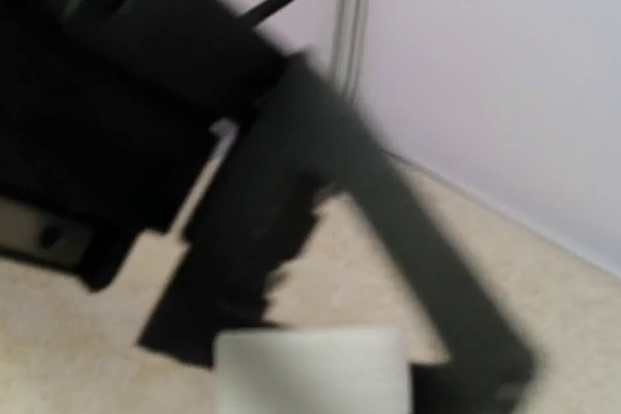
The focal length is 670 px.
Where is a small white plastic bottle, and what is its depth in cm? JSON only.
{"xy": [309, 392], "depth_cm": 7.5}
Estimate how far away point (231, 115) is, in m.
0.13
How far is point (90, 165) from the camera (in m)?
0.12
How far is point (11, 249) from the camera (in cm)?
12.3
